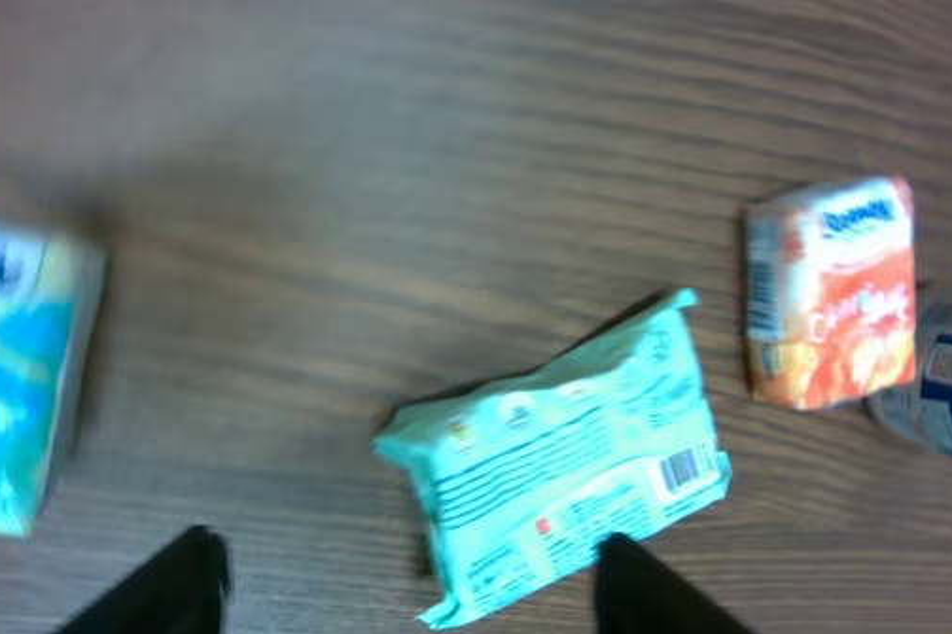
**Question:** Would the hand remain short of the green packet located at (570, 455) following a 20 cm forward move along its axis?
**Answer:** no

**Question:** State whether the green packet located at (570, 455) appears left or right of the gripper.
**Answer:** right

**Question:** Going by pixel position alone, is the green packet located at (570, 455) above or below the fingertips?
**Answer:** above

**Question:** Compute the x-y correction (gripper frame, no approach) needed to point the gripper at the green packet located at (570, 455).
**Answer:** right: 45 mm, down: 41 mm

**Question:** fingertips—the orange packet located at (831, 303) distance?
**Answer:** 184 mm

